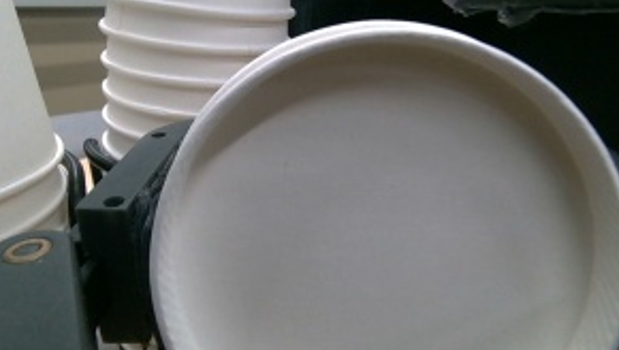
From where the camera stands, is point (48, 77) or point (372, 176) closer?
point (372, 176)

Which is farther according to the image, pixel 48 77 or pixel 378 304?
pixel 48 77

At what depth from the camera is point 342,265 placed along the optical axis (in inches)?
2.97

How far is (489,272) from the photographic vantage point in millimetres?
76

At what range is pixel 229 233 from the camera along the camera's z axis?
0.075 meters

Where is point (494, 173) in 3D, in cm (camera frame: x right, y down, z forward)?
(3.0, 0.0, 7.4)

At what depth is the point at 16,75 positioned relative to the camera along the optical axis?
15.7 centimetres

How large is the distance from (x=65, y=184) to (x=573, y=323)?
180 mm

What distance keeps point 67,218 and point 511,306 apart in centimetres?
16.9

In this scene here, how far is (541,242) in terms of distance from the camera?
7.5 centimetres

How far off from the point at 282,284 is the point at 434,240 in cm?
2.5

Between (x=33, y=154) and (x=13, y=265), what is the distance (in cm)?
11.6

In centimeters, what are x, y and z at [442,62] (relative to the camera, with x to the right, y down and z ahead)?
(2.0, -1.7, 7.0)

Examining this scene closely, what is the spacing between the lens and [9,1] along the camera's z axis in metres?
0.159

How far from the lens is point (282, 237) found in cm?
7.5

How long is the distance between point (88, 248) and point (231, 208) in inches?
0.93

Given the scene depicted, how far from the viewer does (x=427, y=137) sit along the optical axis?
0.241 ft

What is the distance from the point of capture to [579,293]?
76 mm

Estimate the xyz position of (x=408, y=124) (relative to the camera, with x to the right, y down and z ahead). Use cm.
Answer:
(1.6, -0.8, 7.3)
